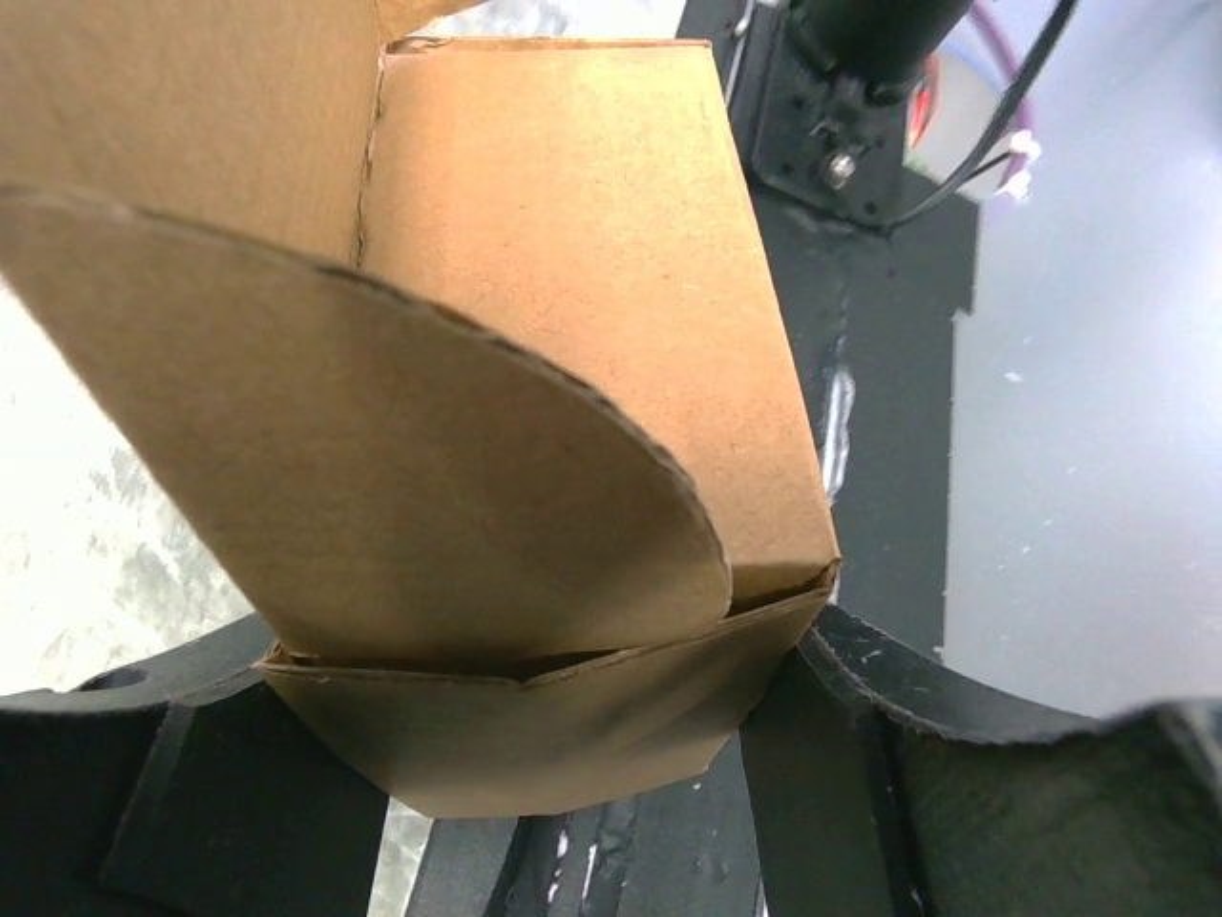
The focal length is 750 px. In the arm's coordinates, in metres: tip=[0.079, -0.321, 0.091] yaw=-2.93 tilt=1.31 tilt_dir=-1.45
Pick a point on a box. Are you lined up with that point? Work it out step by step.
Box: pixel (333, 224)
Going straight down, the gripper lands at: (578, 552)
Offset right in the picture ≈ -0.047 m
Offset up in the picture ≈ 0.017 m
Picture right, in the arm's axes = (cos(yaw), sin(yaw)) = (cos(-2.93), sin(-2.93)) = (-0.978, -0.210)
Picture up, in the arm's axes = (-sin(yaw), cos(yaw)) = (0.210, -0.978)
Move = offset right × picture right + offset up × picture up = -0.047 × (-0.978, -0.210) + 0.017 × (0.210, -0.978) = (0.050, -0.007) m
New position = tip + move = (0.079, -0.321) + (0.050, -0.007) = (0.129, -0.328) m
Length of the move = √(0.050² + (-0.007)²) = 0.050 m
Lined up (within 0.02 m)? 0.050 ≥ 0.02, so no
